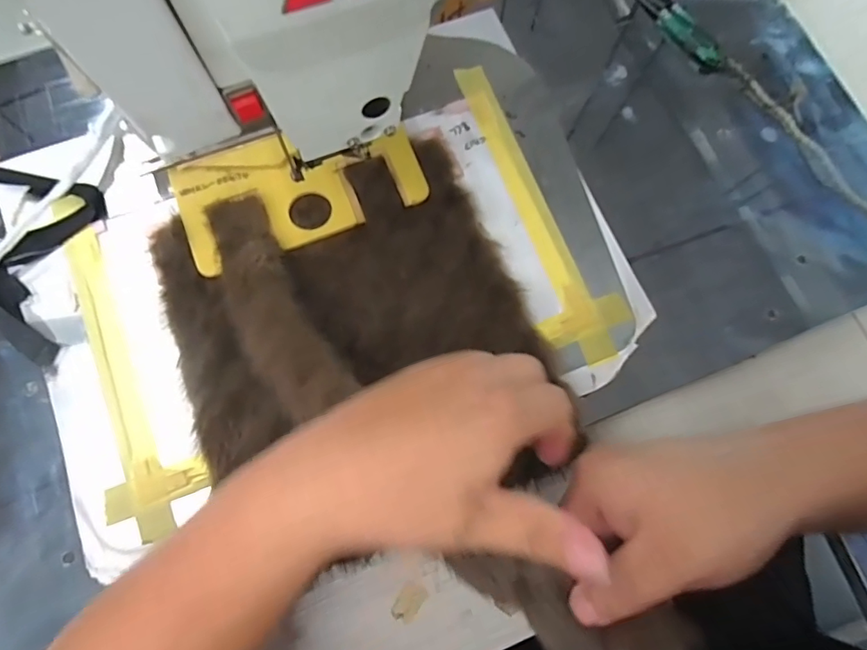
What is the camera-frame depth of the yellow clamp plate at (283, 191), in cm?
37.3
